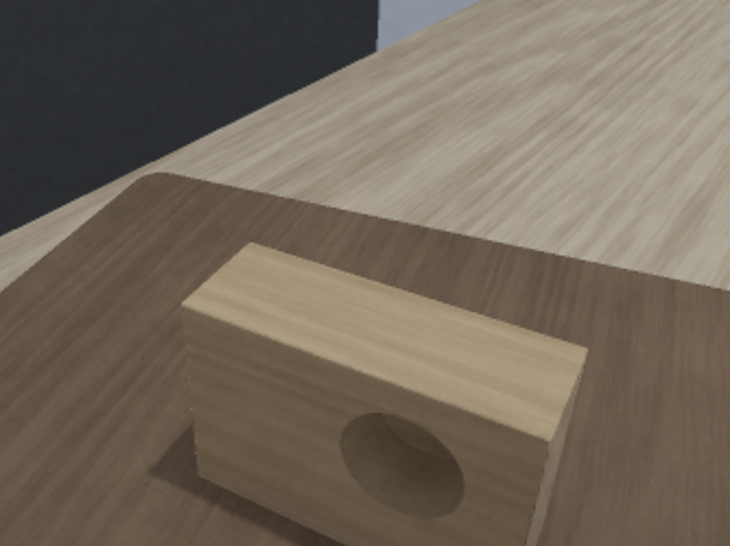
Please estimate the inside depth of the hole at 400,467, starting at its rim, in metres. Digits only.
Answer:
0.027
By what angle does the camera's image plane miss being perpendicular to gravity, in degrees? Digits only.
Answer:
55
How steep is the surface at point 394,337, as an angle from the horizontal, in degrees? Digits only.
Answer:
0
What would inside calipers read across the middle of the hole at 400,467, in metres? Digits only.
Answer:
0.041
